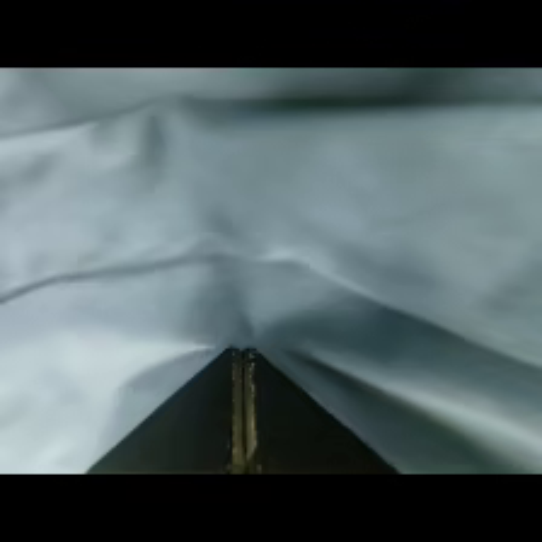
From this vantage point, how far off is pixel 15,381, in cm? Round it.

19

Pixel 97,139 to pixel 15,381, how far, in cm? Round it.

8

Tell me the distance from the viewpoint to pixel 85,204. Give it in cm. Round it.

19

